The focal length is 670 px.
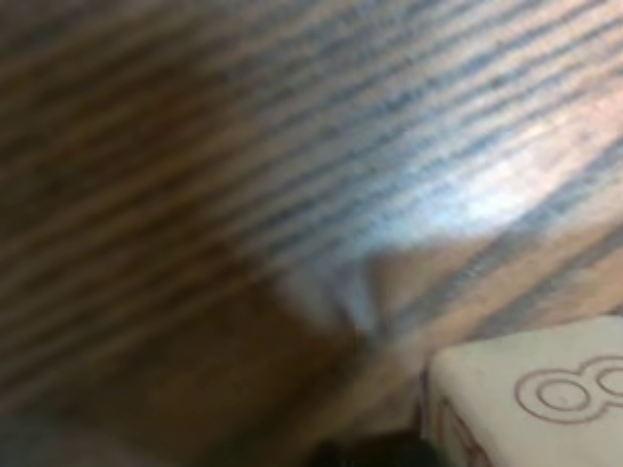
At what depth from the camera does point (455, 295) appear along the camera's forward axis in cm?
8.9

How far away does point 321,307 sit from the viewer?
0.281 feet

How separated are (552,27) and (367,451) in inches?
2.44

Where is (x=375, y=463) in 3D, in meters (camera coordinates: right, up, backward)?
(0.009, -0.033, -0.096)

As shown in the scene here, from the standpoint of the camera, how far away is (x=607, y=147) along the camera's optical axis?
8.5 cm

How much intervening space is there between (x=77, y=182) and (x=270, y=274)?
25mm

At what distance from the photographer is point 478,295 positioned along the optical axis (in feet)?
0.29

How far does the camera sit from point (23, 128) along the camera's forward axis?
2.85 inches

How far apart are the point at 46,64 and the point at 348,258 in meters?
0.04

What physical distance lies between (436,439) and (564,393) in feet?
0.06

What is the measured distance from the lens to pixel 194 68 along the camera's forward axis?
73 millimetres

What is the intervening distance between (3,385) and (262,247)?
0.115ft

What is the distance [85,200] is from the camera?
7.6 centimetres

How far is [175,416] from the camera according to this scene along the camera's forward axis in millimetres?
88

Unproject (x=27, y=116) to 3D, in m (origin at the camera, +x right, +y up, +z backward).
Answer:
(-0.030, 0.012, -0.072)

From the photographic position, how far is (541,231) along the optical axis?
8.8cm

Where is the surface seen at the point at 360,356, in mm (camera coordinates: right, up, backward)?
(7, -17, -89)

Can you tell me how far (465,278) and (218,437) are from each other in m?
0.04
